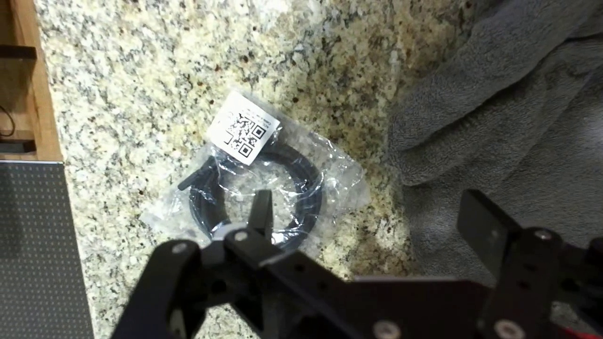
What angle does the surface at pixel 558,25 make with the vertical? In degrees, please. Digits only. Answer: 48
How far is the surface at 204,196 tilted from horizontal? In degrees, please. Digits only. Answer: 8
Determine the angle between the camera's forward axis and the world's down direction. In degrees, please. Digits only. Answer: 16
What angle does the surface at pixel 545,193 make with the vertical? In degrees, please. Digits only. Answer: 81
